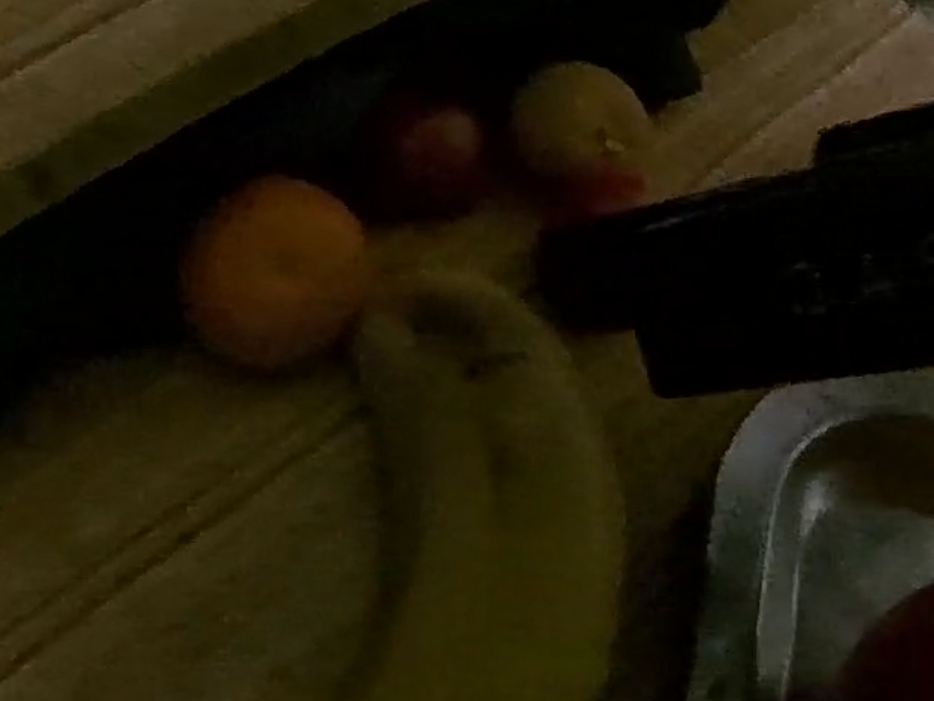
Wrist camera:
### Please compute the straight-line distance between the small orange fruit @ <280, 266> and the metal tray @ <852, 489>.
110 millimeters

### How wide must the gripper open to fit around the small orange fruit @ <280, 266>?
31 millimeters

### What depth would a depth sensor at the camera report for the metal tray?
185 millimeters

